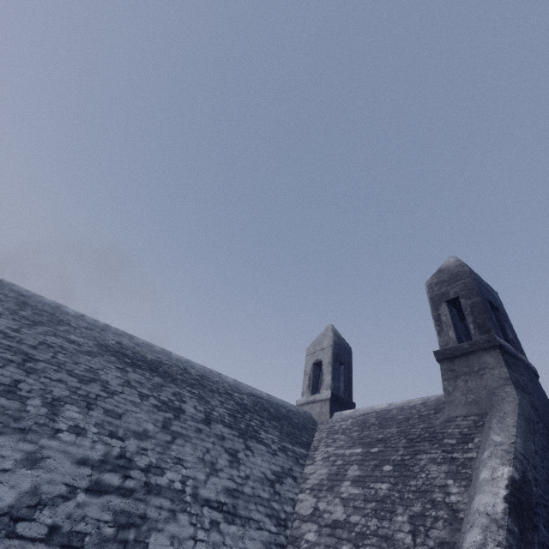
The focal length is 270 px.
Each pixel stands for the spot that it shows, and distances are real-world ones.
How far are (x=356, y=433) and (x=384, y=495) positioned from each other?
2811mm

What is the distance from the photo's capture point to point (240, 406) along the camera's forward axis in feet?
24.9

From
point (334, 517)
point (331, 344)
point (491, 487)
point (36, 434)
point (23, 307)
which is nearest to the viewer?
point (491, 487)

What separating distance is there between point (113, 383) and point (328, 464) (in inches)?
194

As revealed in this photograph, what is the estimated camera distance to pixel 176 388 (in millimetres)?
6645

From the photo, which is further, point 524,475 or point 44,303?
point 44,303

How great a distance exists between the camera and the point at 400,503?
4031 millimetres

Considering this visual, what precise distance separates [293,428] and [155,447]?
4630 mm

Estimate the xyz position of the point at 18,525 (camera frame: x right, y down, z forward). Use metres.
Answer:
(-2.56, 2.51, 2.74)

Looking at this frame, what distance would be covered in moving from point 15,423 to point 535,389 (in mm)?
8933

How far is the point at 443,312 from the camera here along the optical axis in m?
7.24

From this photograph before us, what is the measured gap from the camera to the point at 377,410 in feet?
26.2

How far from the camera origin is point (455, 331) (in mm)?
6844

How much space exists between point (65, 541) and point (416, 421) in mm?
6348

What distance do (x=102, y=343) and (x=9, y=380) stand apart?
2.50 metres

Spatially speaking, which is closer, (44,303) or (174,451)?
(174,451)

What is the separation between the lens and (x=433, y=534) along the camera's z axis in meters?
3.31

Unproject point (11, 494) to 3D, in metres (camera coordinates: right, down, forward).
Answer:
(-2.81, 2.35, 2.94)

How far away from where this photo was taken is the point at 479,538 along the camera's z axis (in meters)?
2.79

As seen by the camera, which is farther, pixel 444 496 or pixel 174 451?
pixel 174 451

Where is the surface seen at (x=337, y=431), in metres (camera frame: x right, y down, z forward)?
(1.82, 4.51, 7.91)

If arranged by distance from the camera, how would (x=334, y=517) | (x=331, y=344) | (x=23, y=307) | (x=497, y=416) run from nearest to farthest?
(x=334, y=517) → (x=497, y=416) → (x=23, y=307) → (x=331, y=344)

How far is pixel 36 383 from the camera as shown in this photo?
14.6 feet
